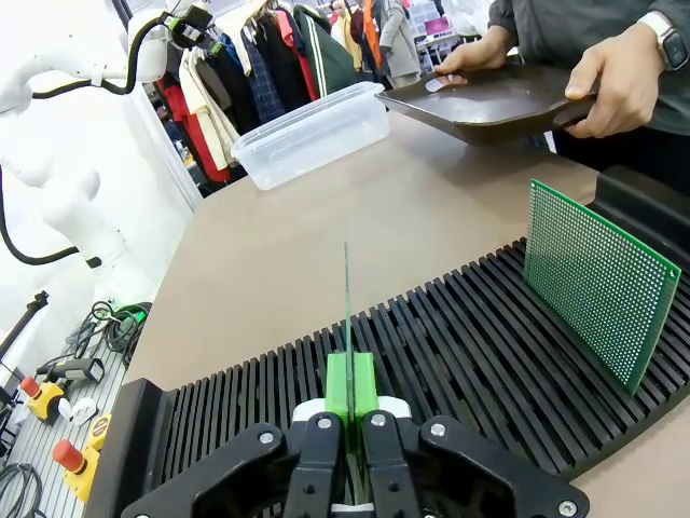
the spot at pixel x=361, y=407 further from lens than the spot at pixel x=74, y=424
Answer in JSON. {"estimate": false}
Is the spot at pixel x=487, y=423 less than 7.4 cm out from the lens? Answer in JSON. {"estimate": false}
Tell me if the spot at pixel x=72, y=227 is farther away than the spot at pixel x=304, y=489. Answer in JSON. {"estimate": true}
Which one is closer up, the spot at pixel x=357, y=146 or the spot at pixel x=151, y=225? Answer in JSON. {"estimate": "spot at pixel x=357, y=146"}
